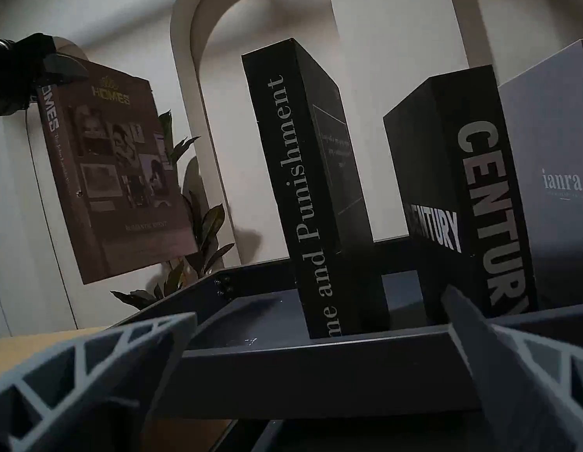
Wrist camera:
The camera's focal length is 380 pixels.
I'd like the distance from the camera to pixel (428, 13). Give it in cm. Pixel (428, 13) sits about 145.6 cm away.
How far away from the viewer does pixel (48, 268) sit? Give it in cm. Around 235.6 cm.
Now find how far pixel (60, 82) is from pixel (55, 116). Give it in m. Around 0.037 m.
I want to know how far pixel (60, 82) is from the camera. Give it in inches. Close to 15.0 in.
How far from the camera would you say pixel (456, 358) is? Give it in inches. It's about 9.1 in away.
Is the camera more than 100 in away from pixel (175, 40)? No
